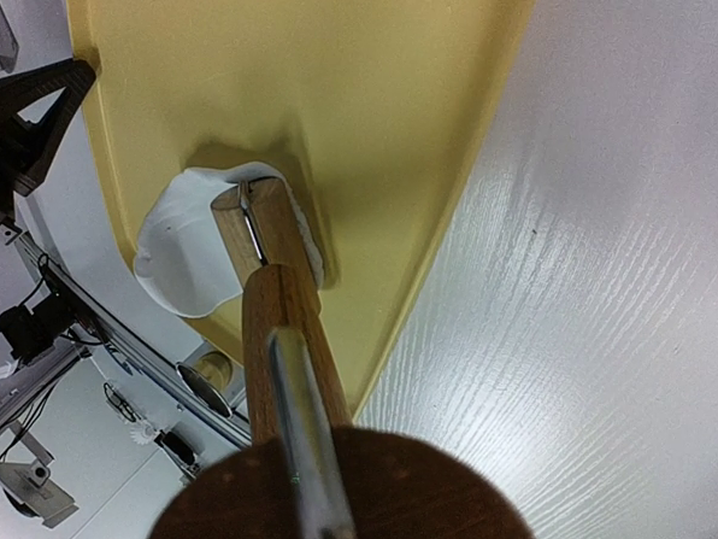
I need the actual distance from the surface at [71, 208] to the surface at [522, 380], not the on-screen one. Answer in inches. Return JSON.
Answer: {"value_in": 16.4}
Next: the surface at [575, 474] or the surface at [492, 41], which is closer to the camera? Return JSON.
Answer: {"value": "surface at [492, 41]"}
Taking depth into account, what's the distance between the surface at [264, 233] and the surface at [107, 165] in inches? Return JSON.
Answer: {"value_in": 7.0}
What's the camera's distance to the surface at [264, 233] in inches? Return JSON.
Answer: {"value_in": 5.5}
Say which is nearer to the lens: the surface at [107, 165] or the surface at [522, 380]. Return JSON.
Answer: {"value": "surface at [522, 380]"}
Is the gap between the camera and the surface at [71, 208] smaller than 6 inches? Return JSON.
Answer: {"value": false}
The surface at [152, 316] is how far from the camera in inches? Return JSON.
Answer: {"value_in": 14.8}
Estimate how far the surface at [492, 41] lies from the surface at [575, 474] in the physical scene. Answer in inches. Return JSON.
Answer: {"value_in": 7.6}
